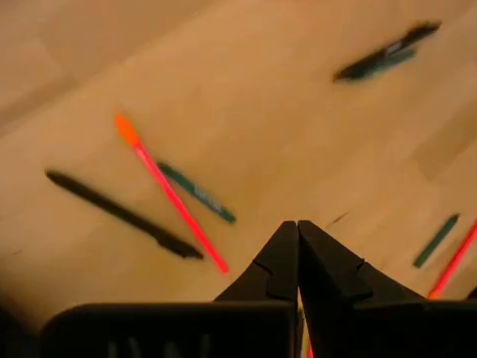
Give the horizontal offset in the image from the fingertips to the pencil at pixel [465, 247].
25.6 cm to the right, approximately.
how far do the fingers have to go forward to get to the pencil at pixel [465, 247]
Around 27.4 cm forward.
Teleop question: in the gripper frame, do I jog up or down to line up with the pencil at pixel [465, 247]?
It's down in the gripper's frame.
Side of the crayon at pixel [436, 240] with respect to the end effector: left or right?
Right.
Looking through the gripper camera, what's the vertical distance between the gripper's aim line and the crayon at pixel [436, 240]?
You need 15.3 cm down.
